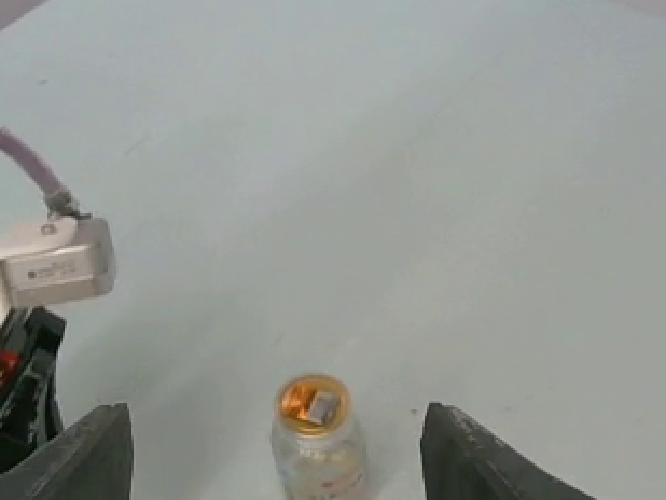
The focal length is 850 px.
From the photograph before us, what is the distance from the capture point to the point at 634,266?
1.904 feet

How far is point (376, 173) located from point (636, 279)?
205mm

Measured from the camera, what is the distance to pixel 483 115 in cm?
69.2

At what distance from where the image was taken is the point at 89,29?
0.820 m

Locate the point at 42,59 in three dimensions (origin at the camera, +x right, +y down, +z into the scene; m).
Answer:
(-0.274, -0.179, 0.794)

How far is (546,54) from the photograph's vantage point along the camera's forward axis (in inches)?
29.00

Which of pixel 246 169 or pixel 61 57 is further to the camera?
pixel 61 57

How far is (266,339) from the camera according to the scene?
0.561 meters

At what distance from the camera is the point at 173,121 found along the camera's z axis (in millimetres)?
719

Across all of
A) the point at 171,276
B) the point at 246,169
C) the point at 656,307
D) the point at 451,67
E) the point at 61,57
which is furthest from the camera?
the point at 61,57

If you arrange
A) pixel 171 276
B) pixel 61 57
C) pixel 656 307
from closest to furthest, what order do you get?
1. pixel 656 307
2. pixel 171 276
3. pixel 61 57

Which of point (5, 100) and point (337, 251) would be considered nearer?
point (337, 251)

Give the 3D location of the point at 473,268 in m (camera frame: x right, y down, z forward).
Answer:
(0.096, 0.013, 0.589)

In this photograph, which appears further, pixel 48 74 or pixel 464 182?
pixel 48 74

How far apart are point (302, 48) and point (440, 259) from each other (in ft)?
0.901

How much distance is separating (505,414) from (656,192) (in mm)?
219

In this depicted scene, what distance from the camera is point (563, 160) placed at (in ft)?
2.137

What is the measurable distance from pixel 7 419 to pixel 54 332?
4.8 centimetres

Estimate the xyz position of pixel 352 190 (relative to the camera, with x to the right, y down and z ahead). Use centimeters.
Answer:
(1.4, -4.4, 64.8)

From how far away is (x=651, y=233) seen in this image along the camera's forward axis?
0.598 meters

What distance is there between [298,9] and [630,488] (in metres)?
0.529

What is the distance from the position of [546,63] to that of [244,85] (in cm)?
25.4

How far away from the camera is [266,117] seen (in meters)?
0.712
